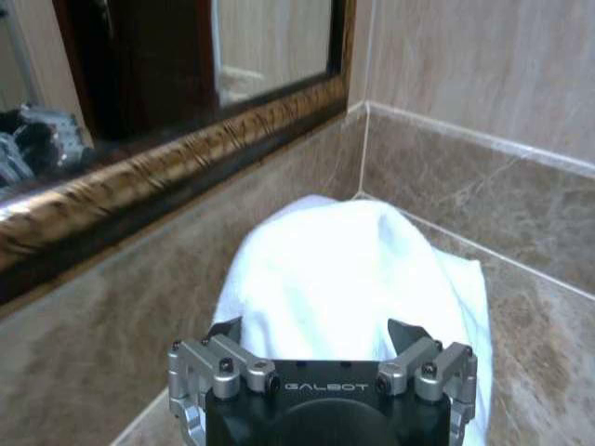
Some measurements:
**am i right that the spot at (80, 101) is further from camera than the spot at (332, 41)
a) Yes
b) No**
a

**Looking at this photo, would you say the spot at (188, 309) is nearer to the camera than the spot at (490, 284)?
a) Yes
b) No**
a

**What distance separates the spot at (25, 416) from the spot at (332, 41)?
a) 36.7cm
b) 9.9cm
c) 19.1cm**
a

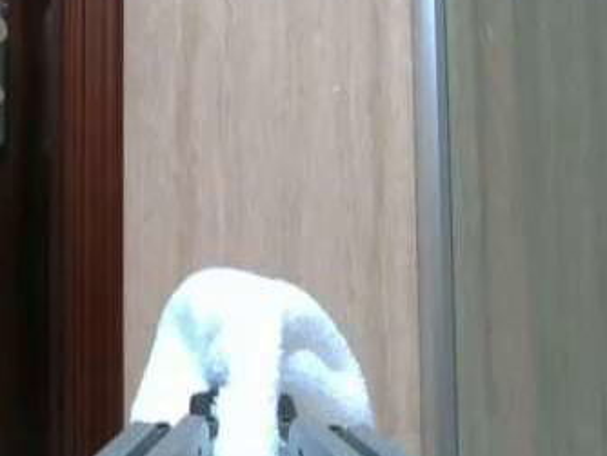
**am i right that the spot at (82, 177) is further from camera than the towel at (248, 344)
a) No
b) Yes**
b

**What distance separates the towel at (248, 344) from the spot at (527, 71)?
a) 133.8cm
b) 77.1cm**
b

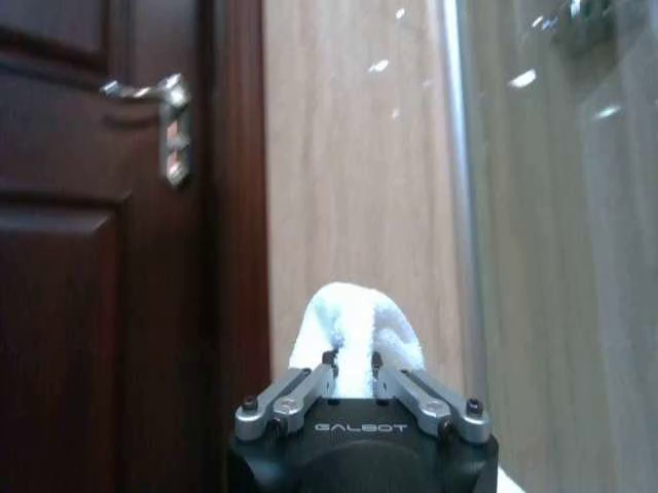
**am i right that the towel at (355, 331) is further from camera than the spot at (279, 37)
a) No
b) Yes**
a

**What distance separates the spot at (279, 37) from the towel at (355, 331)?
a) 52.2cm
b) 111.7cm
c) 76.3cm
d) 35.7cm**
a

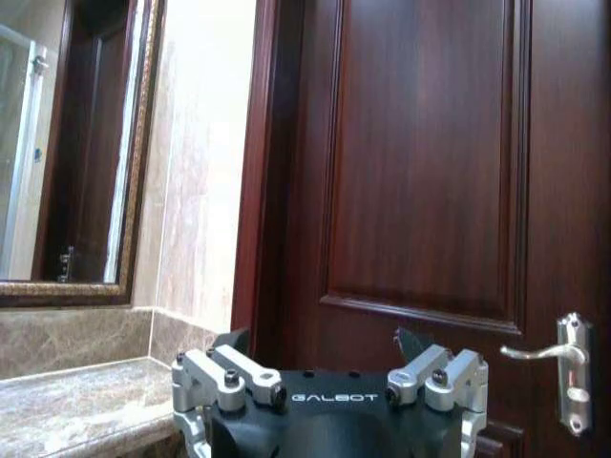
**am i right that the door at (430, 154) is further from camera than the spot at (346, 69)
a) Yes
b) No**
b

**What distance separates the spot at (107, 140) from the door at (430, 154)?
a) 54.4cm
b) 32.2cm
c) 155.4cm
d) 92.0cm**
c

